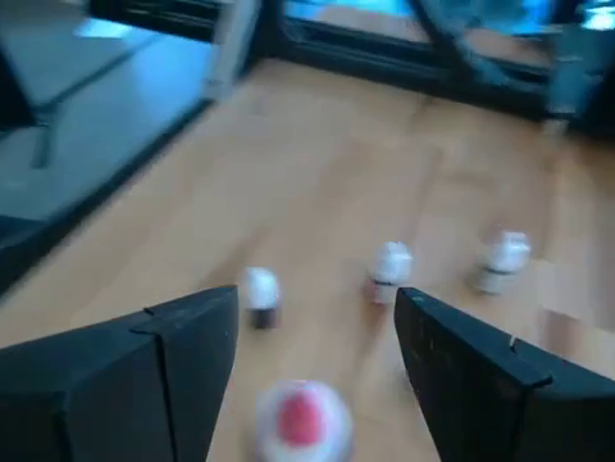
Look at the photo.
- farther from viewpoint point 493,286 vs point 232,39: point 232,39
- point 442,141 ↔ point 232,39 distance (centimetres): 23.3
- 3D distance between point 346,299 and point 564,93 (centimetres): 30.3
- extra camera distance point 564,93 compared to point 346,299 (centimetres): 12.9
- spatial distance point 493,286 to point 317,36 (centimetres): 34.7
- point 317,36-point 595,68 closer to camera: point 595,68
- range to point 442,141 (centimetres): 38.4
